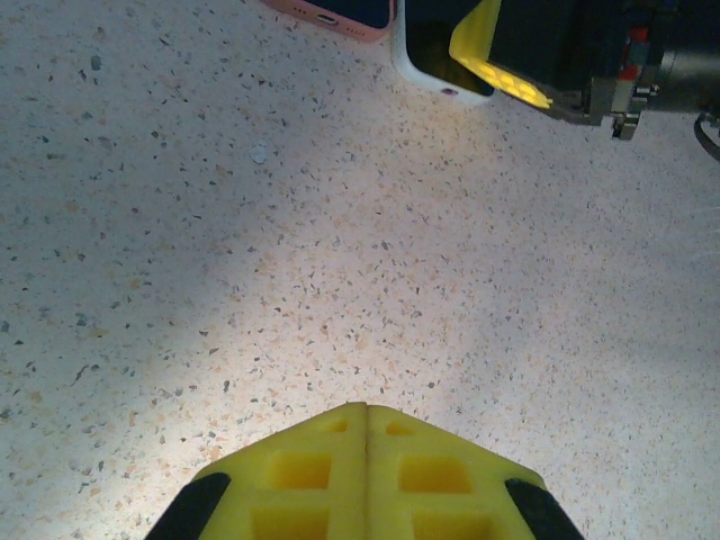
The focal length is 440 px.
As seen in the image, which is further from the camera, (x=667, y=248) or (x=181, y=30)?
(x=667, y=248)

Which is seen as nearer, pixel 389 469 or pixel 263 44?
pixel 389 469

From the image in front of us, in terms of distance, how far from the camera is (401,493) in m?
0.059

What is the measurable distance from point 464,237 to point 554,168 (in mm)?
110

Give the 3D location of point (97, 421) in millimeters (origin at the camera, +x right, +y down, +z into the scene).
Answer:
(-86, 49, 141)

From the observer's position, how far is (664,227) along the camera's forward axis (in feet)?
1.290

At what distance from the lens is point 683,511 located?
0.356 metres

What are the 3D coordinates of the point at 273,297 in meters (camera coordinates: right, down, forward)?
(-0.035, 0.012, 0.180)

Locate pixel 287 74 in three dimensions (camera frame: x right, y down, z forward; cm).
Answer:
(-3.2, -8.7, 19.4)

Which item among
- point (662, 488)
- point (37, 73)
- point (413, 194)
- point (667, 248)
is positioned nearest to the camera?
point (37, 73)

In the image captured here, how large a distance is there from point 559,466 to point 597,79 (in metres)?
0.226

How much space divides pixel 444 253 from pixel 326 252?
7.3cm

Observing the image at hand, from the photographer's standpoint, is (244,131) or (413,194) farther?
(413,194)

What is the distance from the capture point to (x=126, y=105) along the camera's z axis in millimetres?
156

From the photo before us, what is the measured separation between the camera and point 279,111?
19.0 centimetres

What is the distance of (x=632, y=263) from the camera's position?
35.3cm

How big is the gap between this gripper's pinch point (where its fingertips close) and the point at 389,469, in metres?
0.028

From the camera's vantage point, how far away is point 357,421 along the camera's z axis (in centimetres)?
8.0

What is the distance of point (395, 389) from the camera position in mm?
209

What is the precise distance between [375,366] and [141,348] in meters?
0.100

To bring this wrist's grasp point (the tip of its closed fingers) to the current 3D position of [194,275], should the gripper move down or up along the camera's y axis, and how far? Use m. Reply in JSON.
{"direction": "up", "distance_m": 0.032}

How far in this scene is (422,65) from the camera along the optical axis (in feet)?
0.758

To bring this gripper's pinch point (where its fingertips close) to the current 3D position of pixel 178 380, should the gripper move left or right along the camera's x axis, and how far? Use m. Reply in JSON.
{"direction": "left", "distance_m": 0.066}

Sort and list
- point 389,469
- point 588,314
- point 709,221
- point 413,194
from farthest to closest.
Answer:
point 709,221, point 588,314, point 413,194, point 389,469

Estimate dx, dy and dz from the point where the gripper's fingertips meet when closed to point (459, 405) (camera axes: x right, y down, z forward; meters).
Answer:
(0.051, 0.038, 0.137)

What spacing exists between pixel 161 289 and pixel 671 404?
1.336 feet

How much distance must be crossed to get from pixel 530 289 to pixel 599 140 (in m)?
0.158
